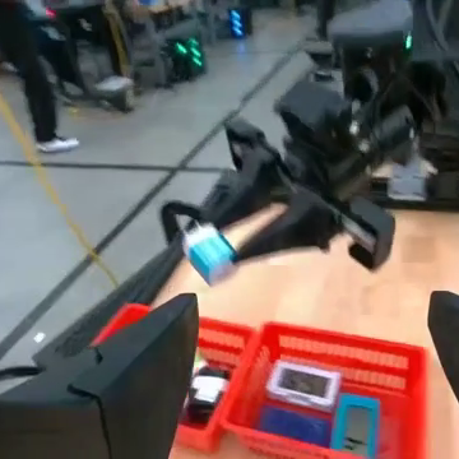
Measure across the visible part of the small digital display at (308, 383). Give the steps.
Actual size ≈ 4.4 cm
Edges: (281, 377), (327, 388)
Size in pixels = √((327 - 281)² + (388 - 377)²) = 47 px
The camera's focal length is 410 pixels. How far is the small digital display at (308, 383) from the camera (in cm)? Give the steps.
Depth = focal length · actual size / size in pixels = 410 · 4.4 / 47 = 38.4 cm
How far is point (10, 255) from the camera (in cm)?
216.0
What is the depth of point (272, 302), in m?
0.50
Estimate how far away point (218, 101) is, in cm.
393.7
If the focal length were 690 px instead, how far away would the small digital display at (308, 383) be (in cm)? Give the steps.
Depth = focal length · actual size / size in pixels = 690 · 4.4 / 47 = 64.6 cm
